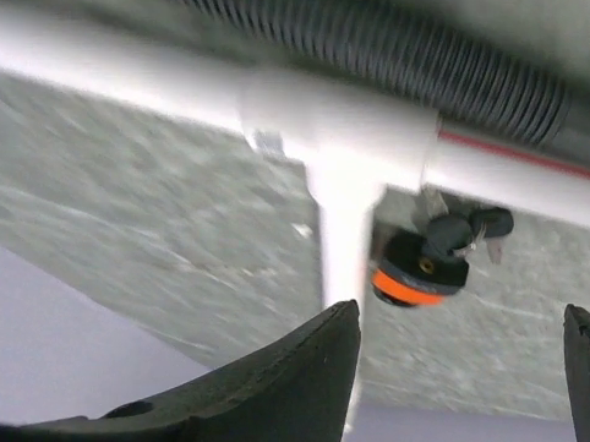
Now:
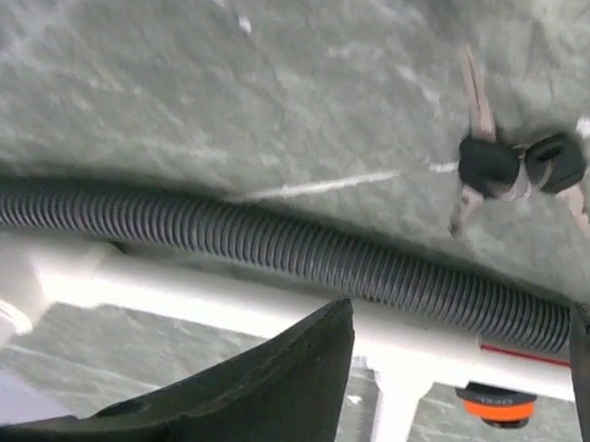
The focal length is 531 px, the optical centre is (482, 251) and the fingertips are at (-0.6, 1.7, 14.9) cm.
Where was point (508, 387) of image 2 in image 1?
[476, 196]
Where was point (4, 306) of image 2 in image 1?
out of view
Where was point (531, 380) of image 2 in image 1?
[508, 188]
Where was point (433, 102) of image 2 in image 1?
out of view
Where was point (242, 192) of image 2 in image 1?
out of view
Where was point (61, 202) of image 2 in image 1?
out of view
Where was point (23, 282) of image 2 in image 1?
out of view
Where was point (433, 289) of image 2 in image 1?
[370, 36]
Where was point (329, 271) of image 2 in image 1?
out of view
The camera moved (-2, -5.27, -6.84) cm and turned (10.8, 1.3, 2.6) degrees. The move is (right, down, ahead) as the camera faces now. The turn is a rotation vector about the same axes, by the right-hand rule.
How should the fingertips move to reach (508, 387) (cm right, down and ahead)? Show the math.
Match in image 1: (476, 196)
Lens distortion: small
Without the rotation = (476, 196) rotated by (-10.8, -1.3, -2.6) degrees = (464, 297)
Disparity in y = 297 - 387 = -90 px
Pixels from centre = 297 - 251 = 46 px
Depth = (focal length * move down - pixels from centre * move ahead) / disparity = (531 * (-5.27) - 46 * (-6.84)) / (-90) = (-2798.37 - (-314.64)) / (-90) = -2483.73 / (-90) = 27.6 cm
Right of the camera = (x - centre x) * depth / focal length = (508 - 482) * 27.6 / 531 = 1.4 cm
Down from the camera = (y - centre y) * depth / focal length = (387 - 251) * 27.6 / 531 = 7.1 cm
Offset = (right, down, depth) - fingertips = (1.4, 7.1, 27.6) - (-0.6, 1.7, 14.9) = (2.0, 5.4, 12.7) cm
Would closing now pinch that exact spot? no
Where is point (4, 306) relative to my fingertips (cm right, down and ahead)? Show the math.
Match in image 1: out of view, so can't triangulate
Depth: about 23.2 cm
Right of the camera: about -21.2 cm
Down from the camera: about 2.4 cm
Offset = (right, down, depth) - fingertips = (-21.2, 2.4, 23.2) - (-0.6, 1.7, 14.9) = (-20.6, 0.7, 8.3) cm
Would closing now pinch that exact spot? no
